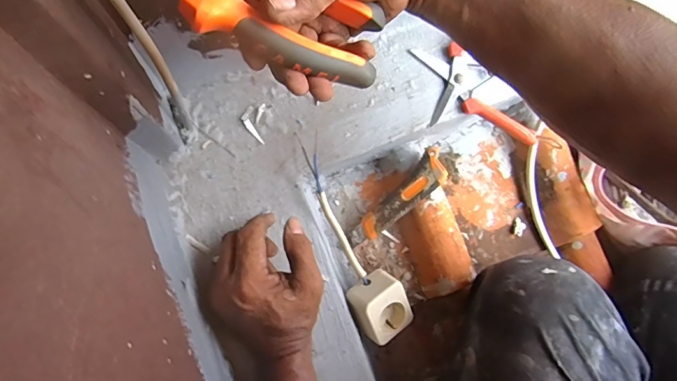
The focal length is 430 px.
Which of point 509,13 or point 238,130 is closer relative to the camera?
point 509,13

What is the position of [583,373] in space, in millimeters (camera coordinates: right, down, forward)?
(223, 167, 391)

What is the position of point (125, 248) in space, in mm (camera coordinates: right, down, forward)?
(-148, 40, 298)

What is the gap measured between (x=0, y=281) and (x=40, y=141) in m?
0.095

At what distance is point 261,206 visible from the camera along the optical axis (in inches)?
18.40

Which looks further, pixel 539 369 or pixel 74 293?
pixel 539 369

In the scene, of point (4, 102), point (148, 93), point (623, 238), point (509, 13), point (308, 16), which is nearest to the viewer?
point (4, 102)

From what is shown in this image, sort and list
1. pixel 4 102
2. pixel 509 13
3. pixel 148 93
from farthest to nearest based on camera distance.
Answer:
pixel 148 93
pixel 509 13
pixel 4 102

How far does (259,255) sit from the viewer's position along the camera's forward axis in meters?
0.387

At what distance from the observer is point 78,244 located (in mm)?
240

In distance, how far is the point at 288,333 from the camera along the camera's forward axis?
388 mm

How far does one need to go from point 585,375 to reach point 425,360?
20.5cm

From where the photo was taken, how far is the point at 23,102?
23.6cm

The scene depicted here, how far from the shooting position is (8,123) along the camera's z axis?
0.213 meters

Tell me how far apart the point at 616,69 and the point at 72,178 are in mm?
346

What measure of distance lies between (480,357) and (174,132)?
0.379m

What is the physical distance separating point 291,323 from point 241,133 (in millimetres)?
211

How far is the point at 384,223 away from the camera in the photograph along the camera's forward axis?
20.79 inches

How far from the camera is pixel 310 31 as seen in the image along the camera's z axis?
0.312 meters

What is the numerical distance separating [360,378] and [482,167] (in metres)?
0.314

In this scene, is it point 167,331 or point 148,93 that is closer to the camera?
point 167,331

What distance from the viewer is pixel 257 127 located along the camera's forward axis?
477 millimetres

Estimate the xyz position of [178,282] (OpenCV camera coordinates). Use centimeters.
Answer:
(-14.1, 8.1, 37.8)
